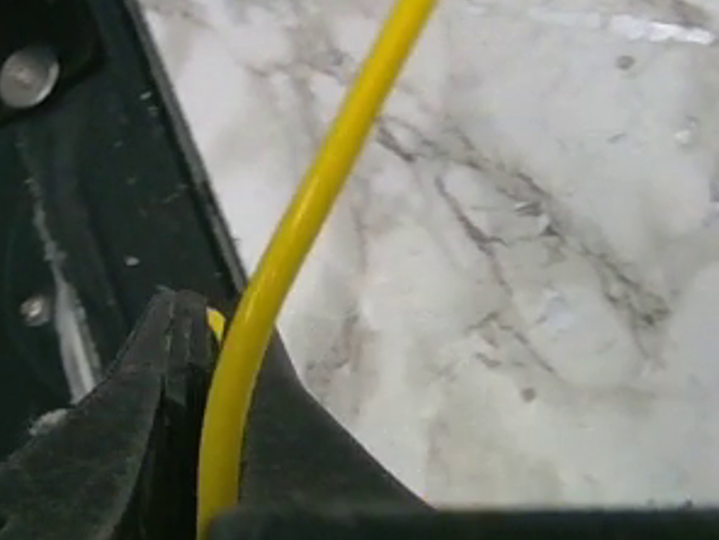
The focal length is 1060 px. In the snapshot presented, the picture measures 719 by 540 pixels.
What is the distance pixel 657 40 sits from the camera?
341mm

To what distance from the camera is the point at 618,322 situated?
325mm

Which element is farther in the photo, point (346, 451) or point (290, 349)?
point (290, 349)

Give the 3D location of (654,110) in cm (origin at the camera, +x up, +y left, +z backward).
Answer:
(5.0, -9.1, -33.6)

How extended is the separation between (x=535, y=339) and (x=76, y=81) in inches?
8.60

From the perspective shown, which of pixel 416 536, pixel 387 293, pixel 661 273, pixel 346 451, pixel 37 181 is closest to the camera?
pixel 416 536

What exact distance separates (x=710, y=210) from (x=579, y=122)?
0.049 meters

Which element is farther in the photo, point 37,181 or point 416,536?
point 37,181

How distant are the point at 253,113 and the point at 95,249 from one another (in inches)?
3.20

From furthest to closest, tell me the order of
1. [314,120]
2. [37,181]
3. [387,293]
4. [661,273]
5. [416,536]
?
1. [37,181]
2. [314,120]
3. [387,293]
4. [661,273]
5. [416,536]

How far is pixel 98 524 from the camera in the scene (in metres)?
0.070

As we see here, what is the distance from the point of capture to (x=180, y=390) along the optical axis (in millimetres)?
105

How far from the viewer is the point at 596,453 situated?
0.319 meters

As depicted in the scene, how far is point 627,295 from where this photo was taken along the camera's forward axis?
0.326 m

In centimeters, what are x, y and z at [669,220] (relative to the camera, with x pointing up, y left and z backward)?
(1.6, -9.2, -32.7)

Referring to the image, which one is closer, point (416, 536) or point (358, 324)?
point (416, 536)

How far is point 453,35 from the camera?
369mm

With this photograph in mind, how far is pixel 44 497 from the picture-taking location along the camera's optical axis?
3.05 inches

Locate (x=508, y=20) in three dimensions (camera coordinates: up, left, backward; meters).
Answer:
(0.086, -0.050, -0.362)

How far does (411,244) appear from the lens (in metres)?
0.356

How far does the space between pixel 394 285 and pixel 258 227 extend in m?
0.057

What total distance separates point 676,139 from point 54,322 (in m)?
0.232

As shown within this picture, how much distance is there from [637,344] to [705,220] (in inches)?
1.66
